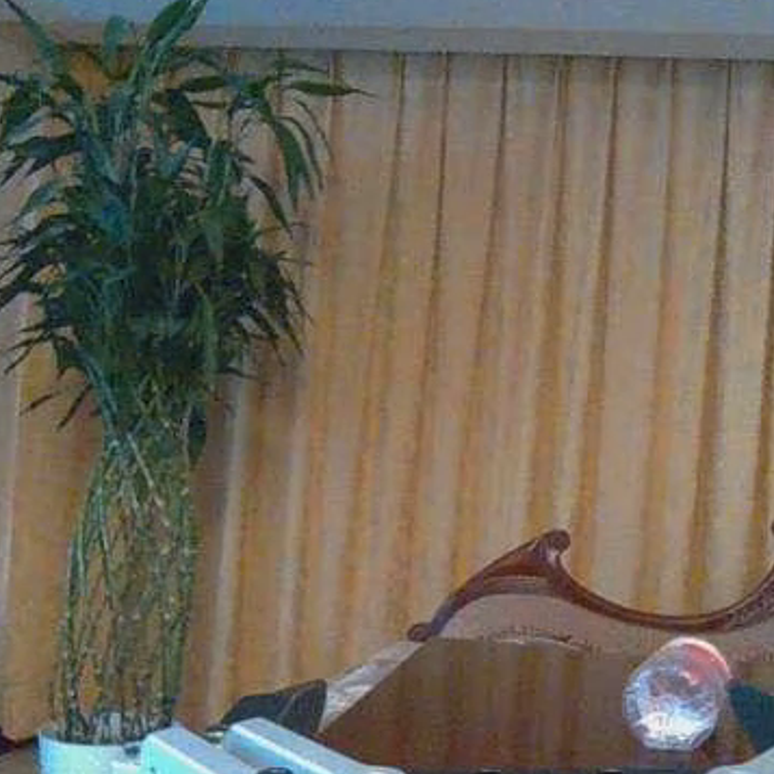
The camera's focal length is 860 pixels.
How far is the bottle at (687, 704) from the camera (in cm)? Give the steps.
Real span ≈ 6.2 cm
Edges: (645, 662), (711, 728)
Span in the image = √((711 - 645)² + (728 - 662)²) = 93 px
Depth = focal length × real span / span in the image = 860 × 6.2 / 93 = 57.3 cm
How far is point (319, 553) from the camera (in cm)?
274.1
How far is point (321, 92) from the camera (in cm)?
219.5
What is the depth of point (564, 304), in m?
2.653
